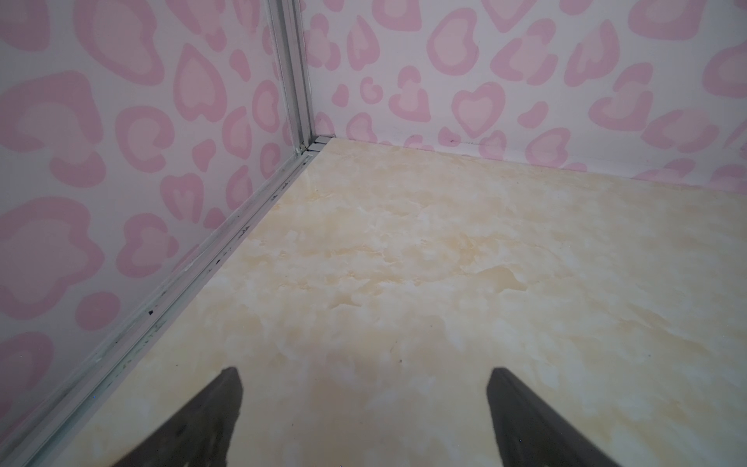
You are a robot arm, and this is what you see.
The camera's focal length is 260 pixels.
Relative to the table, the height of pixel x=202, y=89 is 10.7 centimetres.
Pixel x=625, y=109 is 7.0 centimetres above the table.
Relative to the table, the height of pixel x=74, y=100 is 13.3 centimetres.
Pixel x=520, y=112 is 5.5 centimetres above the table.
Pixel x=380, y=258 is 0.0 centimetres above the table.
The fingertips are 9.7 centimetres off the table.
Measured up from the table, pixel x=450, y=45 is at 12.7 centimetres.
